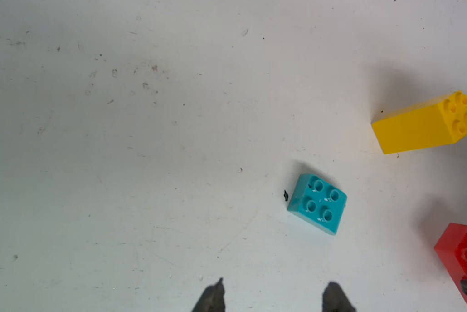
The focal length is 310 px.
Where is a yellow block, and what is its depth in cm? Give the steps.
Position in the image: (435, 123)
Edge pixels: (418, 104), (432, 146)
Size in the image = √((432 - 418)² + (146 - 104)²) = 44 px
Physical size ≈ 3.6 cm
Depth = focal length × physical size / size in the image = 310 × 3.6 / 44 = 25.4 cm
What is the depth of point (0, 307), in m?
0.176
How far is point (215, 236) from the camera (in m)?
0.228
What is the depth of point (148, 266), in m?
0.208
